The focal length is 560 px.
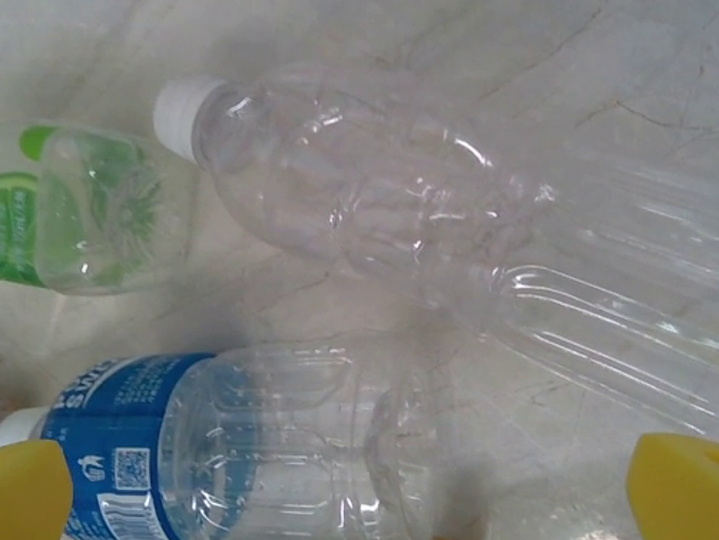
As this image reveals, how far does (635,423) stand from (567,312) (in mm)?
39

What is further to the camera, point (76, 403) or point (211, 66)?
point (211, 66)

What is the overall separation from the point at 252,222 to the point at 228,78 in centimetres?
5.8

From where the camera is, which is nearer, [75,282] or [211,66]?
[75,282]

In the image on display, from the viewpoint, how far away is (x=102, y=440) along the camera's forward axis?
16.5cm

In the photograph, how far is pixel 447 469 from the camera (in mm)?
197

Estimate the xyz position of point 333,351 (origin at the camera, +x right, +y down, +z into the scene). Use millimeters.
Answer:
(-10, 30, 209)

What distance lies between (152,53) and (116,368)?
0.427ft

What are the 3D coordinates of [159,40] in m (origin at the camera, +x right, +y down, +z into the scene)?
(-0.083, -0.095, 0.226)

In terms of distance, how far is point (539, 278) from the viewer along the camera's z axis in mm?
186

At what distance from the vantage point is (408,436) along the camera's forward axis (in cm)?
20.1

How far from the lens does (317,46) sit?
206mm

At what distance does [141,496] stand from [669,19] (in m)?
0.21

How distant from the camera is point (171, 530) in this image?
0.541 ft

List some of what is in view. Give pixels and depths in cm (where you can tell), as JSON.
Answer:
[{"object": "clear unlabelled bottle", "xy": [459, 252]}, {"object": "blue-labelled bottle", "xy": [214, 474], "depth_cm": 18.3}]

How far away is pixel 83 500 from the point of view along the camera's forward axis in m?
0.17

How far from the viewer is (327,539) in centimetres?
18.3

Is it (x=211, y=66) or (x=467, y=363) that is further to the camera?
(x=211, y=66)
